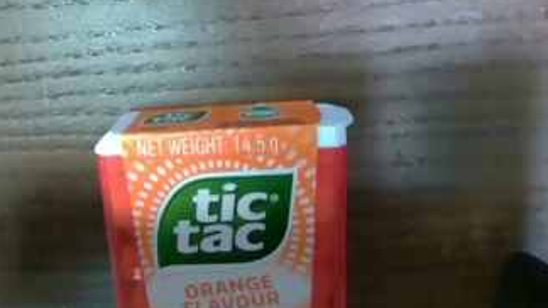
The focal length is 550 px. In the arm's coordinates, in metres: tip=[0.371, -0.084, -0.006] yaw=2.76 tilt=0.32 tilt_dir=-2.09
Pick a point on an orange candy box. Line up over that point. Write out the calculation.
Orange candy box: at (222, 173)
Going straight down, the gripper lands at: (228, 283)
Gap right in the picture ≈ 0.000 m
Gap up in the picture ≈ 0.025 m
Picture right, in the arm's axes = (cos(yaw), sin(yaw)) = (cos(2.76), sin(2.76)) = (-0.928, 0.372)
Picture up, in the arm's axes = (-sin(yaw), cos(yaw)) = (-0.372, -0.928)
Move = gap right × picture right + gap up × picture up = 0.000 × (-0.928, 0.372) + 0.025 × (-0.372, -0.928) = (-0.009, -0.023) m
New position = tip + move = (0.371, -0.084) + (-0.009, -0.023) = (0.362, -0.107) m
Length of the move = √((-0.009)² + (-0.023)²) = 0.025 m
Lined up before the move (within 0.02 m)? 0.025 ≥ 0.02, so no
